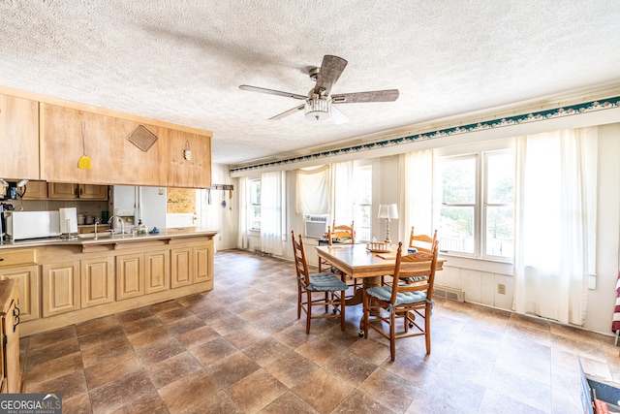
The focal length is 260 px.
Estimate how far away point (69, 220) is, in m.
3.104
